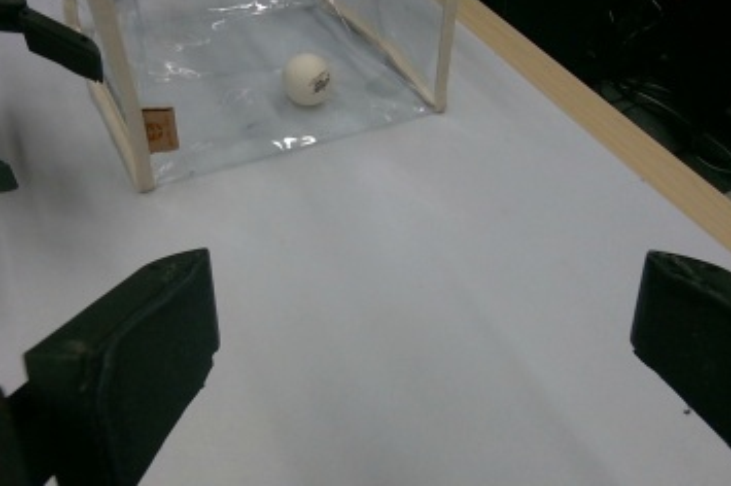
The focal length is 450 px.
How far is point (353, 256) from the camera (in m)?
0.283
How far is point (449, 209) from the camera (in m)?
0.321
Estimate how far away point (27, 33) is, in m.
0.236
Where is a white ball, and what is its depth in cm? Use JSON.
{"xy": [305, 77], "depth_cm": 36.0}
